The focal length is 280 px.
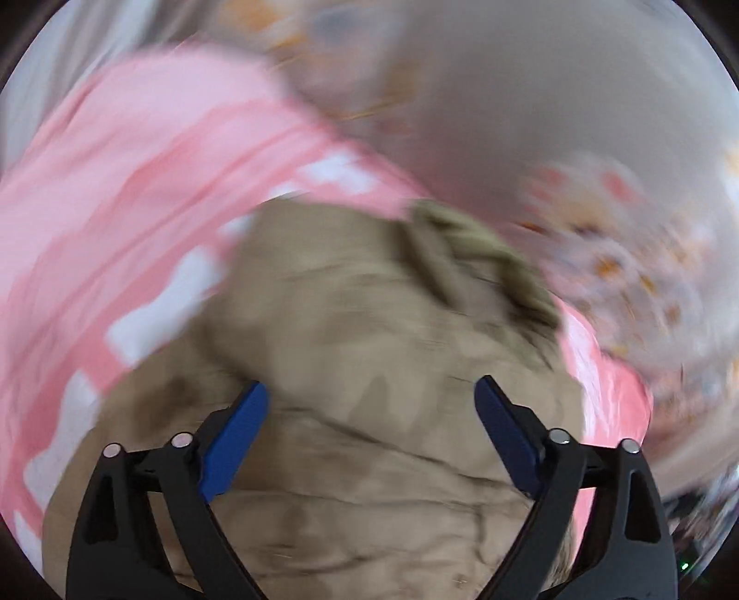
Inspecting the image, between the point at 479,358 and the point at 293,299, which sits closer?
the point at 293,299

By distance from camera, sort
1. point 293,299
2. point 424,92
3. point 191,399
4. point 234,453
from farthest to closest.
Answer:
point 424,92
point 293,299
point 191,399
point 234,453

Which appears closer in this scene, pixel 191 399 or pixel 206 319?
pixel 191 399

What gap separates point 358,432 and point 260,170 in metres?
0.293

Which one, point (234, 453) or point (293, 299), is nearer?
point (234, 453)

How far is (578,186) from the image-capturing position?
0.957 ft

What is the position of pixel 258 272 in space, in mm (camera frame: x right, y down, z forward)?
(-86, -21, 210)

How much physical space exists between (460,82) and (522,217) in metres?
0.221

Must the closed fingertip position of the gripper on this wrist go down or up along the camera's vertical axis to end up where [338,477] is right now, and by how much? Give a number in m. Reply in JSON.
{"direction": "down", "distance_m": 0.078}

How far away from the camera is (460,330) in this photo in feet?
1.007

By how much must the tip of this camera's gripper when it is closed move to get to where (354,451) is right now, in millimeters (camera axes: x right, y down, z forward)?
(-10, 67, 39)

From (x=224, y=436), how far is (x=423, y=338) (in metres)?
0.219

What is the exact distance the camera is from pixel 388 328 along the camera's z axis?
25.2 centimetres

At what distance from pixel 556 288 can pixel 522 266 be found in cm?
23.4

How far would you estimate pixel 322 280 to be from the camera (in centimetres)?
24.2

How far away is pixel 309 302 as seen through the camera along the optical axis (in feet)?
0.731

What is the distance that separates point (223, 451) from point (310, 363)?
0.400 ft

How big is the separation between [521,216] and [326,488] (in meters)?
0.428

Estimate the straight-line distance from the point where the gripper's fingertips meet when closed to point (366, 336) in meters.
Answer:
0.104

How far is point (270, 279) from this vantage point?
8.43 inches

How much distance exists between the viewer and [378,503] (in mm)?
151

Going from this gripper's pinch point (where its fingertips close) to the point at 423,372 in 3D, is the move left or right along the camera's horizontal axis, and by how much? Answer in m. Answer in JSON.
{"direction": "right", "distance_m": 0.049}

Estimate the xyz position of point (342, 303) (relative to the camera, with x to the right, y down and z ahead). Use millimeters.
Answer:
(-23, 3, 239)

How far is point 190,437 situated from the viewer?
6.6cm

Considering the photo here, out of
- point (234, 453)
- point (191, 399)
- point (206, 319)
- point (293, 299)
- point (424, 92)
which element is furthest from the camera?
point (424, 92)

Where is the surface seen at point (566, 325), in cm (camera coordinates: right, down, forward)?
(43.0, 5.8, 51.1)

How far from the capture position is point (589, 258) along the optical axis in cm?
37.7
